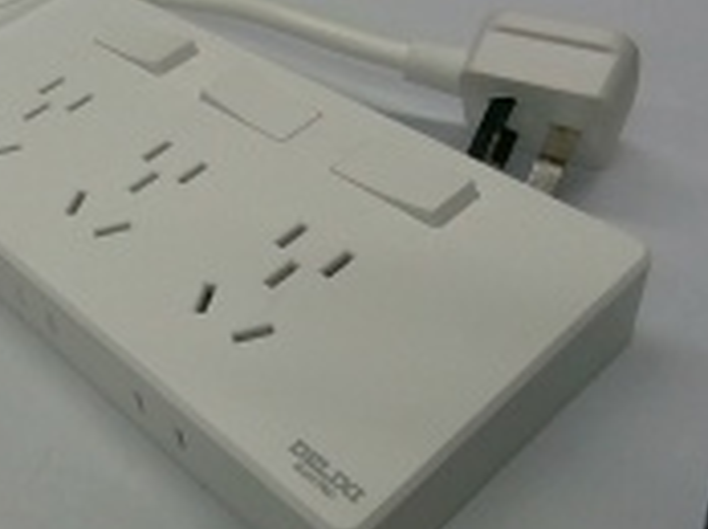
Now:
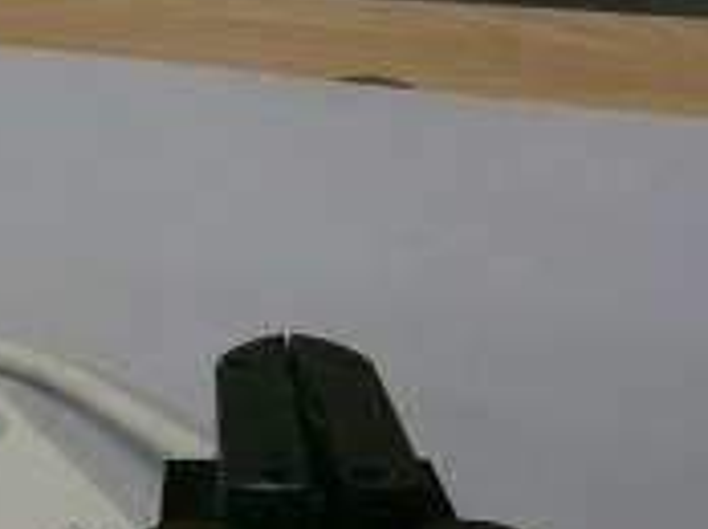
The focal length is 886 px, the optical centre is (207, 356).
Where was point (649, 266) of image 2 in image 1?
out of view
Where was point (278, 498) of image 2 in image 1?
on the gripper
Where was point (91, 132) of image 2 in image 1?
out of view
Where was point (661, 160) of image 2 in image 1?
out of view
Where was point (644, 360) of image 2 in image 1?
out of view
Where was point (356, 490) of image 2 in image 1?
on the gripper
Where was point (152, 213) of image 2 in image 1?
out of view
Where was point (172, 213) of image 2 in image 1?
out of view
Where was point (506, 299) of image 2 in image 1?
out of view
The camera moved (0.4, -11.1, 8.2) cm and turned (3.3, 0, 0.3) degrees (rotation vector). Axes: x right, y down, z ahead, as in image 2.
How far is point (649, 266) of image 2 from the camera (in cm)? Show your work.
Match in image 1: out of view, so can't triangulate
Depth ~ 22.4 cm
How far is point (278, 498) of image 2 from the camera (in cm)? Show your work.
Match in image 1: it moves with the camera, so can't triangulate
Depth ~ 7.9 cm
